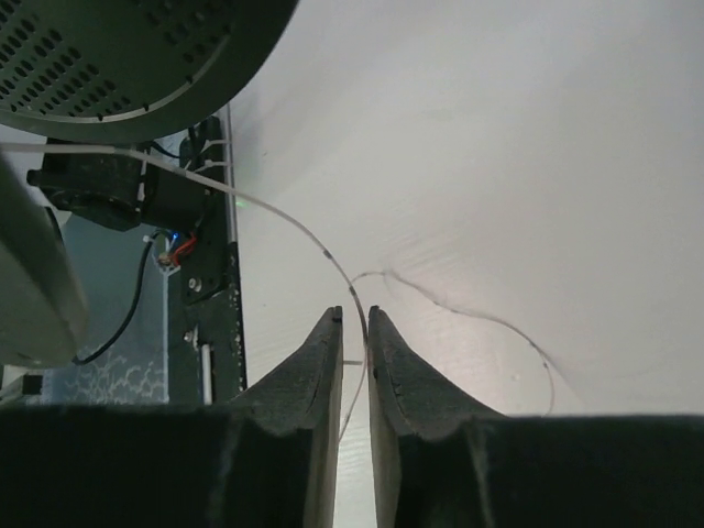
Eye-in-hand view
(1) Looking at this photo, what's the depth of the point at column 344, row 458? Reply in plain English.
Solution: Relative to the camera, the point at column 344, row 458 sits at a depth of 320 millimeters.
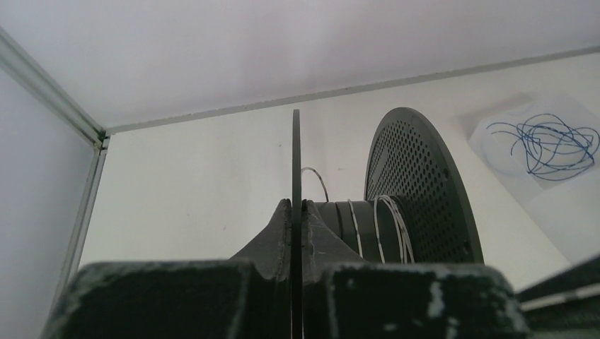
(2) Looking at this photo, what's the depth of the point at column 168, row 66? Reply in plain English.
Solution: Relative to the camera, the point at column 168, row 66 sits at a depth of 556 millimeters.
